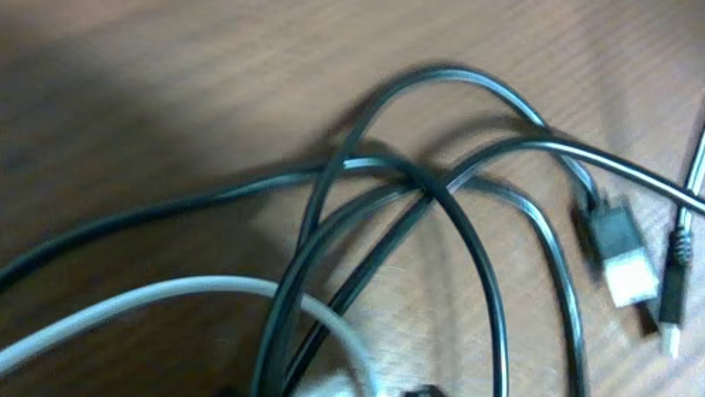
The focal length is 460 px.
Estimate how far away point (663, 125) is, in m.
0.16
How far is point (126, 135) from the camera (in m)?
0.09
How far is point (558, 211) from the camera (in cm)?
14.1
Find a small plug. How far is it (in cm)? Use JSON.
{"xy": [678, 254], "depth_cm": 15.6}
